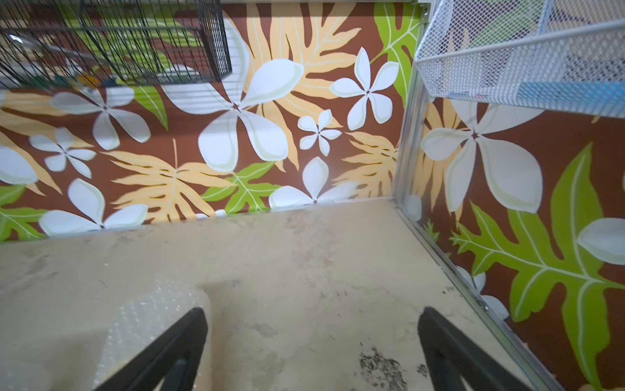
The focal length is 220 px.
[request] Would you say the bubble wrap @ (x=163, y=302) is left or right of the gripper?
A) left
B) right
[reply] A
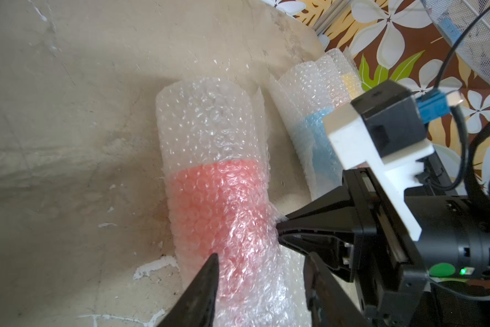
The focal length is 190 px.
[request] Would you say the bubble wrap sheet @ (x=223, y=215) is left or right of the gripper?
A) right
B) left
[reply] B
